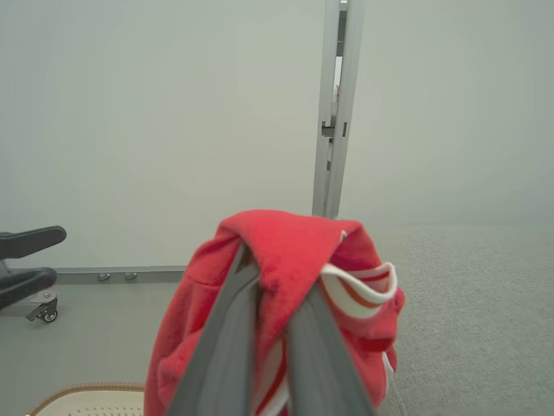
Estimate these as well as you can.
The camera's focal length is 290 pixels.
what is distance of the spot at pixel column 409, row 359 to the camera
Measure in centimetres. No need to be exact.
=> 28 cm
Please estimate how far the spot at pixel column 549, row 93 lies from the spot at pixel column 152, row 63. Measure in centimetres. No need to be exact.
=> 92 cm
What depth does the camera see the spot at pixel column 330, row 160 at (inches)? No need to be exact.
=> 28 in
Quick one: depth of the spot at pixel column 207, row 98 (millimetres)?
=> 632 mm
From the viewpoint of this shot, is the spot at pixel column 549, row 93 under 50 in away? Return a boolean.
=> true
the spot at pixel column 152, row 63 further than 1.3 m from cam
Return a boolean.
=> false
